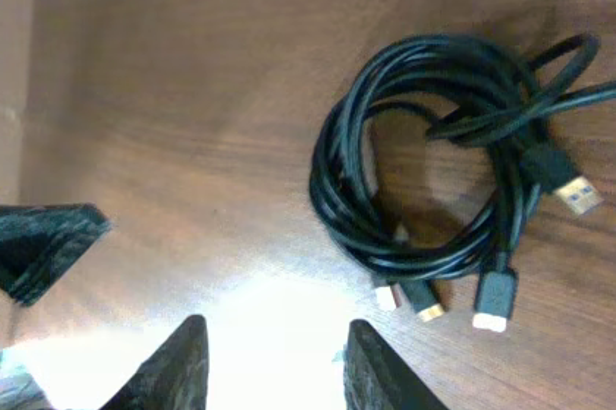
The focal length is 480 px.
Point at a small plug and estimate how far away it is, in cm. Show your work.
Location: (495, 299)
Edge pixels: (491, 329), (498, 271)
Size in the image = √((498 − 491)² + (329 − 271)²) = 58 px
Actual size ≈ 2.6 cm
Distance = focal length × actual size ÷ size in the image = 480 × 2.6 ÷ 58 = 21.5 cm
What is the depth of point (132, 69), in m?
0.502
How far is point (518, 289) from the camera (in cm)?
21.9
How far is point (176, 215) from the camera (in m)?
0.432
